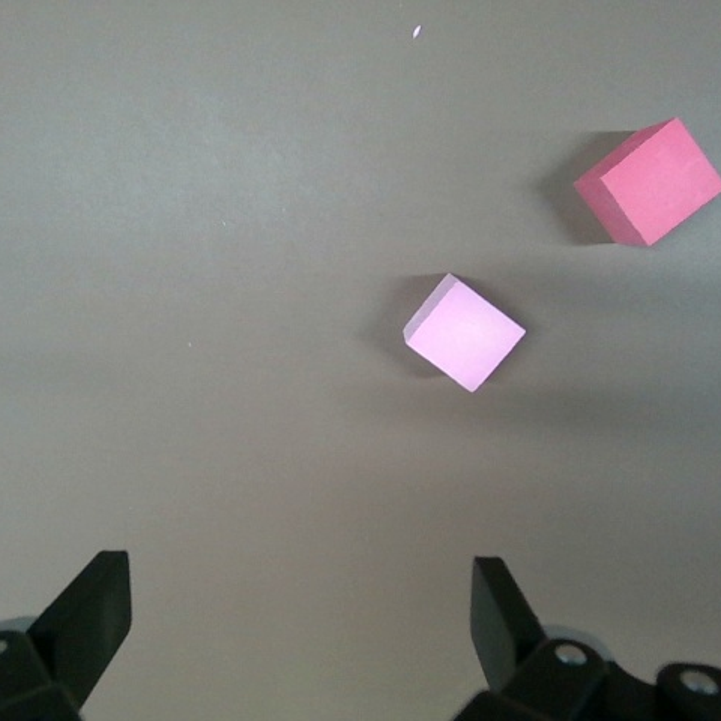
Prompt: If this photo were mirrored horizontally, which would appear on the left, the pink cube located at (x=652, y=184) or the pink block located at (x=458, y=331)?
Response: the pink cube

Prompt: To drop the pink cube located at (x=652, y=184) out of the shot soonest, which way should the camera pan, right or left?
Response: left

Prompt: With y pointing up, when moving the mouse from the pink block located at (x=458, y=331) to the pink cube located at (x=652, y=184), is the vertical offset negative or positive?
Response: positive

Prompt: Rejecting the object shown lower in the frame, which of the pink cube located at (x=652, y=184) or the pink block located at (x=458, y=331) would be chosen?
Response: the pink cube

